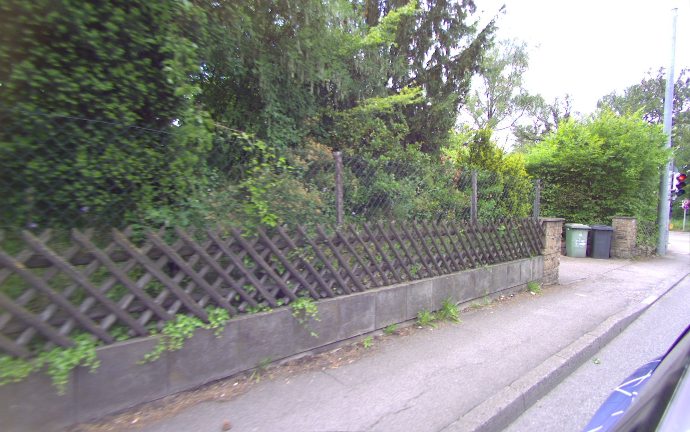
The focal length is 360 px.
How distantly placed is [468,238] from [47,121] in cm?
464

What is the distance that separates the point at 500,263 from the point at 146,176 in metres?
4.87

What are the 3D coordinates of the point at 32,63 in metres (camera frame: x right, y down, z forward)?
(-1.79, -0.83, 2.07)

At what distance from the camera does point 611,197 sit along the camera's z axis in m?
11.7

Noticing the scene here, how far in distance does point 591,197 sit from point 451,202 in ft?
29.9

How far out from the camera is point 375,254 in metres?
4.55

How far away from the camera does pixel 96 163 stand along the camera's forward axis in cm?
252

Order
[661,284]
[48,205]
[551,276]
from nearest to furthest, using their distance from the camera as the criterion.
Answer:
[48,205] < [551,276] < [661,284]

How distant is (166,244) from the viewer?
7.97 feet

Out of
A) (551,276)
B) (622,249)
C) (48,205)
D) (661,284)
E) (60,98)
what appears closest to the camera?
(60,98)

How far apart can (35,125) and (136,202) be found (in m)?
0.78

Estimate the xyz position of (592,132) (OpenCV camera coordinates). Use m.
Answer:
(8.47, -2.57, 11.98)

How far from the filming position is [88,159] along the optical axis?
8.20 feet

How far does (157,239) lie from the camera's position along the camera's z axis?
2655mm

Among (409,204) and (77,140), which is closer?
(77,140)

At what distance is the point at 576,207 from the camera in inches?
477

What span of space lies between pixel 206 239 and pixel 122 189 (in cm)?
77

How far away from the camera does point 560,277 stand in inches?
294

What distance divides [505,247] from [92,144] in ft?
18.1

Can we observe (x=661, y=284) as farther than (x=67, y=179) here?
Yes

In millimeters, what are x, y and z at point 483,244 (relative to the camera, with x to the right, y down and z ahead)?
(2293, 504, 5732)

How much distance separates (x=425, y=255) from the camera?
513cm

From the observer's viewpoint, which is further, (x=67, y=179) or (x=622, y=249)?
(x=622, y=249)
